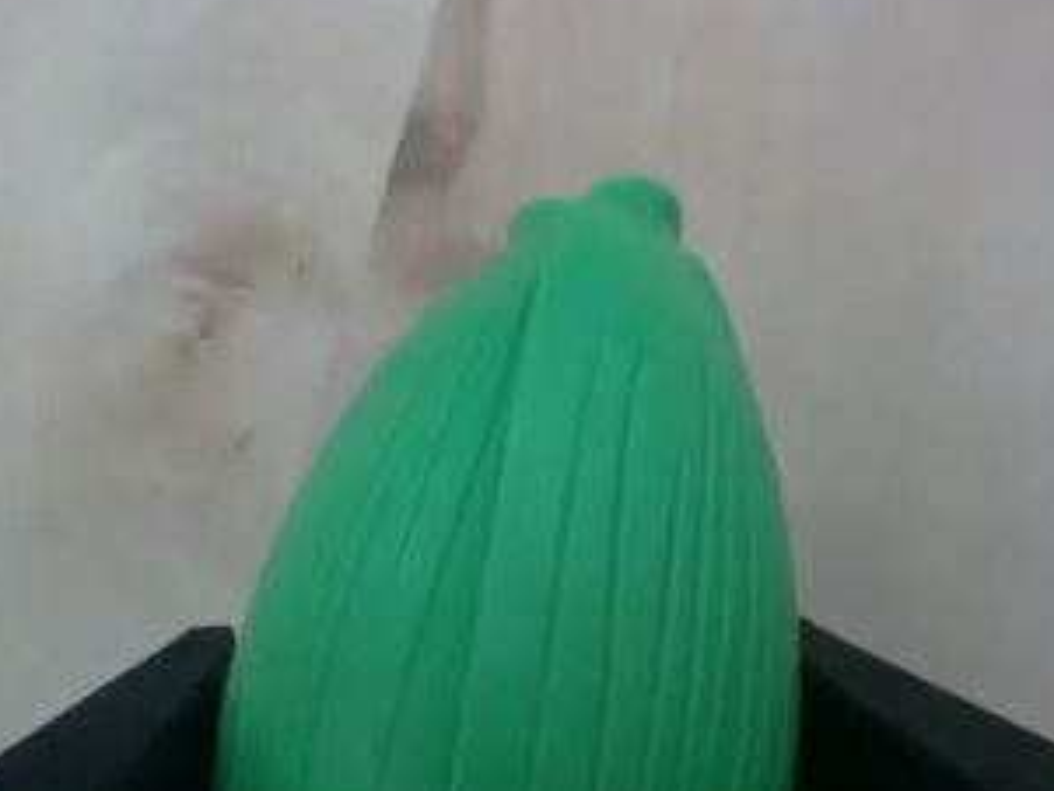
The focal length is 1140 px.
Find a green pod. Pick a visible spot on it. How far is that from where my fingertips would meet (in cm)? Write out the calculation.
Where the fingertips would meet: pixel (484, 672), depth: about 11.0 cm
Green pod: pixel (512, 719), depth: about 7.4 cm
Ahead = object depth - fingertip depth = 7.4 - 11.0 = -3.6 cm
Right of the fingertips: about -0.1 cm
Down from the fingertips: about -0.3 cm
Straight-line distance = sqrt(ahead^2 + right^2 + down^2) = sqrt((-3.6)^2 + (-0.1)^2 + (-0.3)^2) = 3.6 cm
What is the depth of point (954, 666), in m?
0.123
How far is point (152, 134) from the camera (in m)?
0.139
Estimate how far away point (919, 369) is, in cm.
13.4
